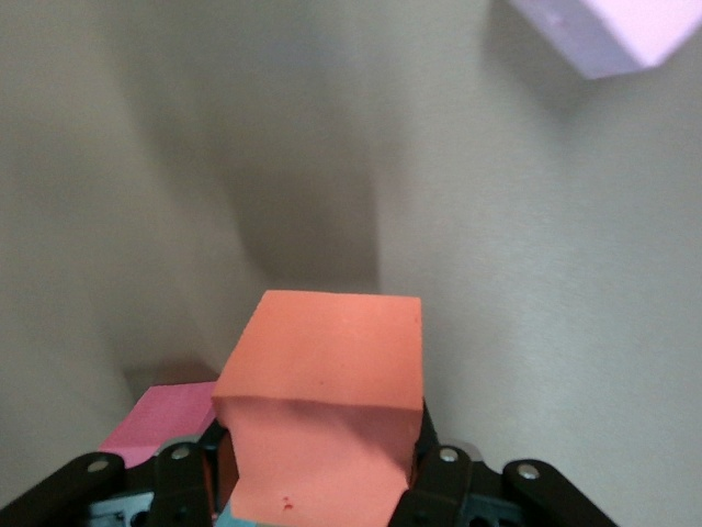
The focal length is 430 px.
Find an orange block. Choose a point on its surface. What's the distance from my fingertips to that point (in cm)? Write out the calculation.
Where the fingertips would meet: at (327, 429), depth ≈ 16.4 cm
Orange block: at (318, 394), depth ≈ 11.7 cm
Forward = object depth - fingertip depth = 11.7 - 16.4 = -4.7 cm
Right of the fingertips ≈ 0.0 cm
Down from the fingertips ≈ -2.7 cm
Total distance = sqrt(forward^2 + right^2 + down^2) = sqrt((-4.7)^2 + 0.0^2 + (-2.7)^2) = 5.4 cm
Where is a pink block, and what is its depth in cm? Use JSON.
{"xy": [177, 411], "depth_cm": 26.9}
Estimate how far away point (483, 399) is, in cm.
26.6
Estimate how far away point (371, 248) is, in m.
0.241
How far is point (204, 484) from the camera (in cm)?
9.5
